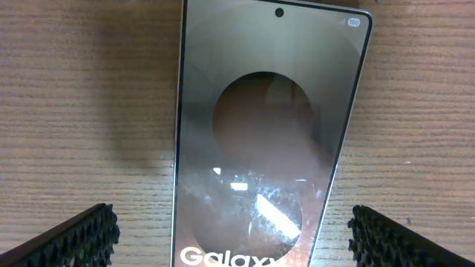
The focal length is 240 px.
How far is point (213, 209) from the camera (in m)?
0.121
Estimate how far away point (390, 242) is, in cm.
7.4
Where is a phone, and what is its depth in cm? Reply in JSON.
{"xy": [272, 55], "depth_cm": 10.0}
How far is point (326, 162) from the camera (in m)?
0.116
